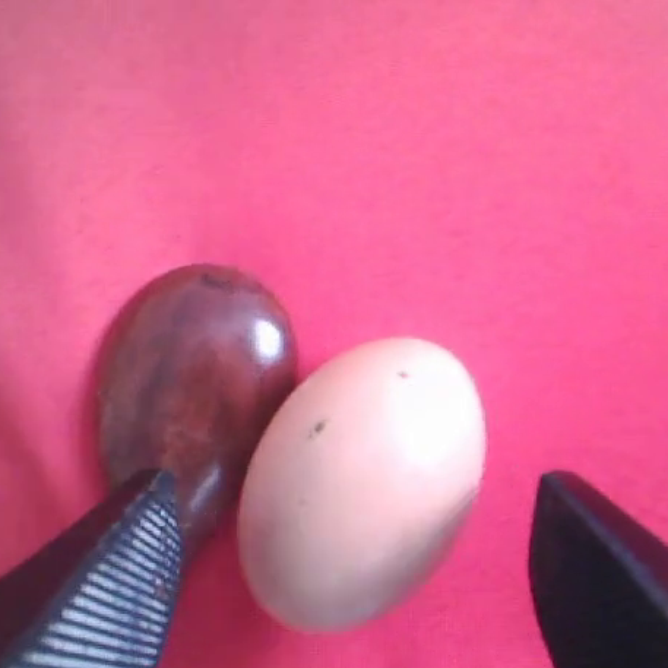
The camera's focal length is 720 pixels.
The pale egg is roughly 4 cm across.
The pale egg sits 12 cm from the camera.
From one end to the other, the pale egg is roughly 6 cm.
